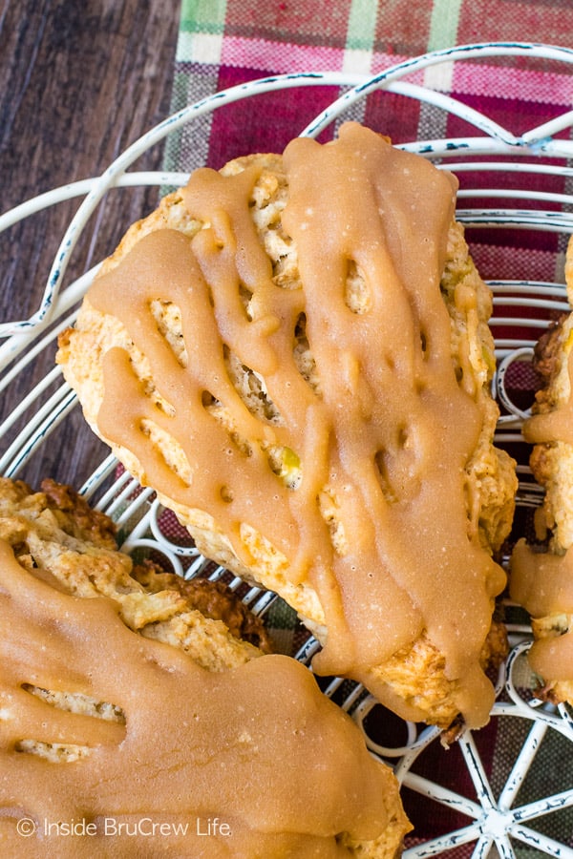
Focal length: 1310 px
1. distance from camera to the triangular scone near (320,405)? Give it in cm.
About 23.2 centimetres from the camera.
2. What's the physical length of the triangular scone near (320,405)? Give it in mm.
Around 110 millimetres, longest side.
